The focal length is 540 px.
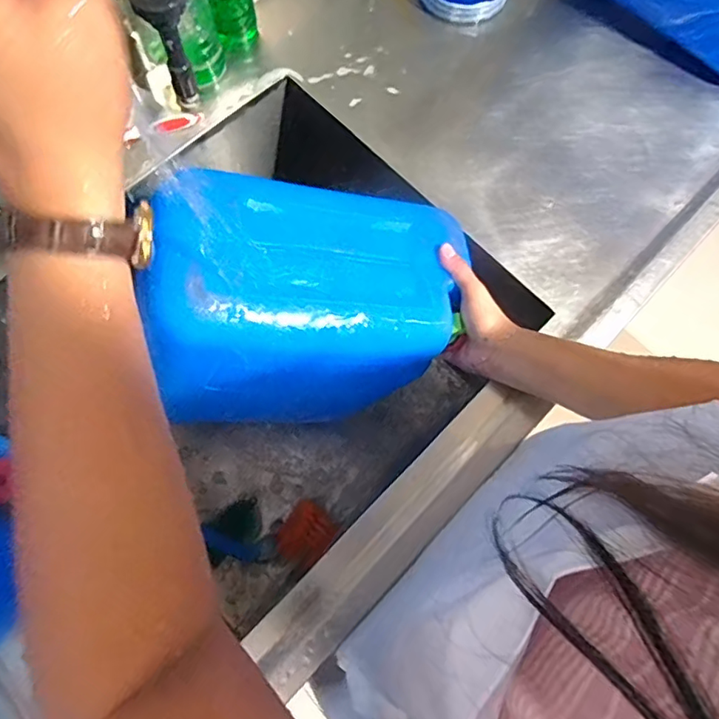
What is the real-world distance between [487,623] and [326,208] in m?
0.390

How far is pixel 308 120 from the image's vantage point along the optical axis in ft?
2.109

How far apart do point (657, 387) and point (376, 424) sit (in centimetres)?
50.8

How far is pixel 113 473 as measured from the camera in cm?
21.7

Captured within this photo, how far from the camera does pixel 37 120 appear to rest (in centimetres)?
17.1

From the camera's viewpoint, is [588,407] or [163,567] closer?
[163,567]

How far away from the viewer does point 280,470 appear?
33.78 inches

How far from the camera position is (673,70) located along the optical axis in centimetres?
67.1

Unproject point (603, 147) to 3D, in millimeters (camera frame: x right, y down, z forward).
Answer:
(290, -254, 640)

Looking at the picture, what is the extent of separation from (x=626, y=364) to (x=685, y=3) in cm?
46.7

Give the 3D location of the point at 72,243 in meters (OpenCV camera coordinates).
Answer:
(-0.103, -0.042, 0.190)

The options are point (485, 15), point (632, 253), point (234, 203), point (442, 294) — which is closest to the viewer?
point (234, 203)

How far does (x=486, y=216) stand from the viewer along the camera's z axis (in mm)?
602

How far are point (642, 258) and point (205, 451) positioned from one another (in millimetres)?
664

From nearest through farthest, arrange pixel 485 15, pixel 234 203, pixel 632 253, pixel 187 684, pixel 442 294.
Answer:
pixel 187 684 → pixel 234 203 → pixel 442 294 → pixel 632 253 → pixel 485 15

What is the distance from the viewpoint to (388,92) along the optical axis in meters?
0.637

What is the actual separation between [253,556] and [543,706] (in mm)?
656

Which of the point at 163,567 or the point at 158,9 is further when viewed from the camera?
the point at 158,9

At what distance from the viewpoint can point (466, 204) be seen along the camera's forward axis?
60.4 centimetres

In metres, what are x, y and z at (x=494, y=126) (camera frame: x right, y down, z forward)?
(0.161, -0.280, 0.638)

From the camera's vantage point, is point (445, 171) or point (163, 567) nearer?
point (163, 567)

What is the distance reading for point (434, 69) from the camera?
0.649 m

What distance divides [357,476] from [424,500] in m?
0.343
